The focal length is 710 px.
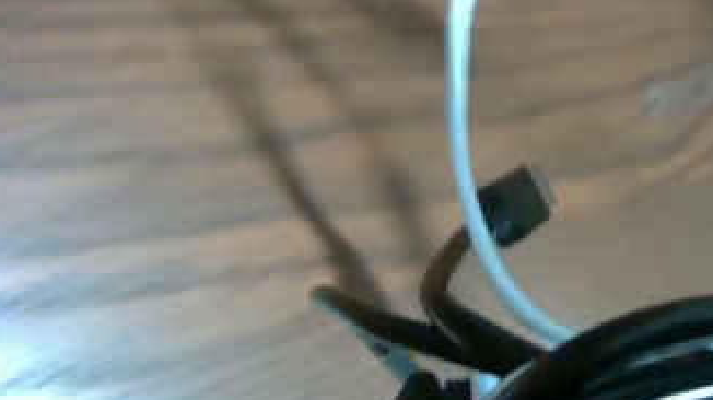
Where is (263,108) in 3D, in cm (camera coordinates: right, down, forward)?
(-2.2, -2.3, 18.0)

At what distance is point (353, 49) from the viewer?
19.0 cm

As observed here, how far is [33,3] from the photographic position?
14.7cm

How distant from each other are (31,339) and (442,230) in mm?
115

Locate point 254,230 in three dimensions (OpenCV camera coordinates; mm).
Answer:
(-25, 8, 188)

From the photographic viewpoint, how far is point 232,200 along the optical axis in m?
0.182

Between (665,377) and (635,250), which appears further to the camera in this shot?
(635,250)

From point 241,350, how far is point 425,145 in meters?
0.077

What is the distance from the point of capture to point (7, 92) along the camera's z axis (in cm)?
14.9

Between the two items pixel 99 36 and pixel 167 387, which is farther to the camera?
pixel 167 387

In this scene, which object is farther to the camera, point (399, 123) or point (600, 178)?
point (600, 178)

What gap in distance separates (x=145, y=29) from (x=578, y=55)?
0.489 feet

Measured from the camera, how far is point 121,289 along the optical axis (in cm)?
17.4

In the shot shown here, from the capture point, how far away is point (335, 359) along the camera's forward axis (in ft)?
0.709

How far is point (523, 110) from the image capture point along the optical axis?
23.3 centimetres

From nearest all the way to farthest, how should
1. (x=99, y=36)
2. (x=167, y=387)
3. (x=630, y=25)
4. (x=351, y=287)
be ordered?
(x=99, y=36)
(x=167, y=387)
(x=351, y=287)
(x=630, y=25)

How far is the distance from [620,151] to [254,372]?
0.536 ft

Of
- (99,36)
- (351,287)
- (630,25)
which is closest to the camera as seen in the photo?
(99,36)

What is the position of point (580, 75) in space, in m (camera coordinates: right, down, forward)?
(0.081, -0.045, 0.246)

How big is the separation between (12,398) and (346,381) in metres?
0.089

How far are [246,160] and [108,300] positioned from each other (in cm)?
4.4

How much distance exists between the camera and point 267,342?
0.201 meters

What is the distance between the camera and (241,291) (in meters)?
0.192
